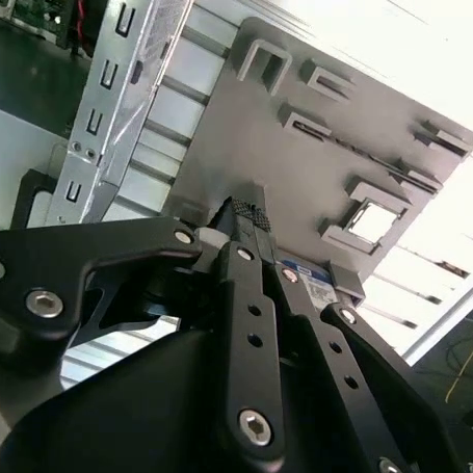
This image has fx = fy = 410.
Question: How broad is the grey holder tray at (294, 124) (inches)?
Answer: 8 inches

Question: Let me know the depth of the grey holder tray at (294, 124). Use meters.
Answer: 0.32 meters

